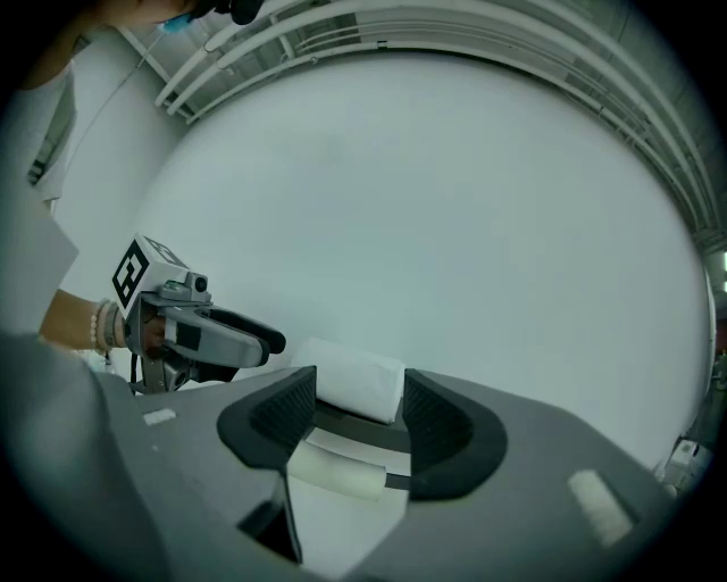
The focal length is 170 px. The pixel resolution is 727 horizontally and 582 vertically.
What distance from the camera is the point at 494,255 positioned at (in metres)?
0.230

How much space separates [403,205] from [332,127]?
0.956 ft

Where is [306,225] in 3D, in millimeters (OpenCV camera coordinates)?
(-99, -109, 286)

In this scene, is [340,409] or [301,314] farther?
[301,314]

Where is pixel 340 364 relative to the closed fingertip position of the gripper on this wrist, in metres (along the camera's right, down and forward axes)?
(-0.014, 0.021, 0.049)

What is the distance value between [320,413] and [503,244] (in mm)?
344

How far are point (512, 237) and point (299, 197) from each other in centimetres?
39.1

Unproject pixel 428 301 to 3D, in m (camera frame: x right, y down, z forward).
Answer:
(0.095, 0.021, 0.236)

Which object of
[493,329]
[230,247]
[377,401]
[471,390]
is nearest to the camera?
[471,390]

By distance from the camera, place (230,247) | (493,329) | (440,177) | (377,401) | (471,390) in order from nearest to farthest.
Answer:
(471,390)
(377,401)
(493,329)
(440,177)
(230,247)

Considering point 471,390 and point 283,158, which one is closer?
point 471,390

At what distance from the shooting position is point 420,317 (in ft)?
0.769

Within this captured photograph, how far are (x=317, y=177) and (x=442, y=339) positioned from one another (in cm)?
36.1

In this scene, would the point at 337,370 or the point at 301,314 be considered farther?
the point at 301,314

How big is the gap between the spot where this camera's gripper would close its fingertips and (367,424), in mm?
80

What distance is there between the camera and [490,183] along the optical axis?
24.8 centimetres

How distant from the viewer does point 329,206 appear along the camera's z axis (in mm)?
285

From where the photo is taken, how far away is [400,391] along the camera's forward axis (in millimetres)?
142

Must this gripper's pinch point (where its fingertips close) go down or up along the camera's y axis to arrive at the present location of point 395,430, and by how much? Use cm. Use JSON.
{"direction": "down", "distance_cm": 7.8}

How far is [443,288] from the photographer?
0.774 feet

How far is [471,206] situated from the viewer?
24.8 cm

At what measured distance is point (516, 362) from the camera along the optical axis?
198 mm

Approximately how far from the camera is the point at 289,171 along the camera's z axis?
316 millimetres

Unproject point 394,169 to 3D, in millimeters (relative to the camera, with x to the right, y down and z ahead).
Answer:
(60, -217, 280)

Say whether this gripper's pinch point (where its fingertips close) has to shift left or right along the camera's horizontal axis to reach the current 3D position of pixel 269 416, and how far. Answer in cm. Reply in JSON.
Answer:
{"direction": "left", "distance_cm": 2.7}

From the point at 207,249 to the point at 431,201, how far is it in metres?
0.488

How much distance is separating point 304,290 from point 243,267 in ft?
0.480
